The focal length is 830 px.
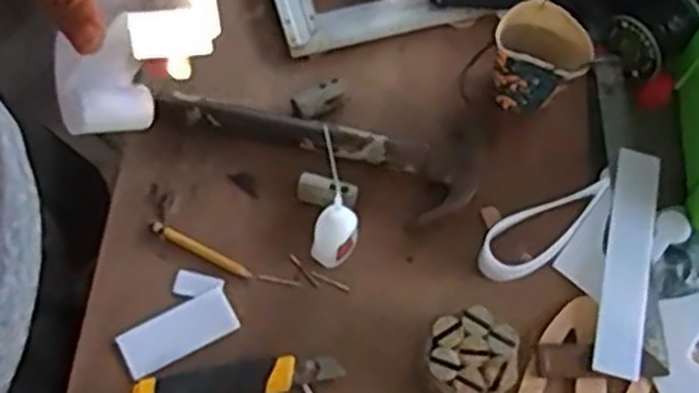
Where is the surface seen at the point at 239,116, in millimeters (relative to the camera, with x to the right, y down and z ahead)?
(-97, -71, 732)

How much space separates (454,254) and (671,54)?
0.292 meters

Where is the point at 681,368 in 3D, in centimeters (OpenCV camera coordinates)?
(28.0, 14.5, 69.5)

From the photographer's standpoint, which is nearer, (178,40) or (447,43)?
(178,40)

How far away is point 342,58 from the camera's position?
778 mm

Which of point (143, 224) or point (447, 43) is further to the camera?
point (447, 43)

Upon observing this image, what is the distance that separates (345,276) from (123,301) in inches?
7.23

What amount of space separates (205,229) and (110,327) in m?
0.111

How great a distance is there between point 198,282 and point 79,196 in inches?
9.62

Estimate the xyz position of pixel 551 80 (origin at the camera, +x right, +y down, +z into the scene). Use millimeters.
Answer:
(172, -99, 704)

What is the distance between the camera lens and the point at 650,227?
0.730m

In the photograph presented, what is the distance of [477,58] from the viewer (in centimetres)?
78.1

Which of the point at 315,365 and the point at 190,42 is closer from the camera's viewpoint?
the point at 190,42

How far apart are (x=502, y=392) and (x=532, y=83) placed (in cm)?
26.5

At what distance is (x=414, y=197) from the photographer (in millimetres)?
723

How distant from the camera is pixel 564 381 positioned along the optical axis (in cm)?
68.0

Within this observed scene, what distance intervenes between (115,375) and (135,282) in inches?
3.06

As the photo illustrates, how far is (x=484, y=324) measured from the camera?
25.61 inches

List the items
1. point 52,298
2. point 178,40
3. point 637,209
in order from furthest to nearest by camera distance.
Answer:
point 637,209 > point 52,298 > point 178,40

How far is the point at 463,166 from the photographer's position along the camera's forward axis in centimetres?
73.6

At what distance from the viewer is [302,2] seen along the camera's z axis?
0.789 meters

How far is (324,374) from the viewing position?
0.674 meters

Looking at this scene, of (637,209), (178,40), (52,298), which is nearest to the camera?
(178,40)
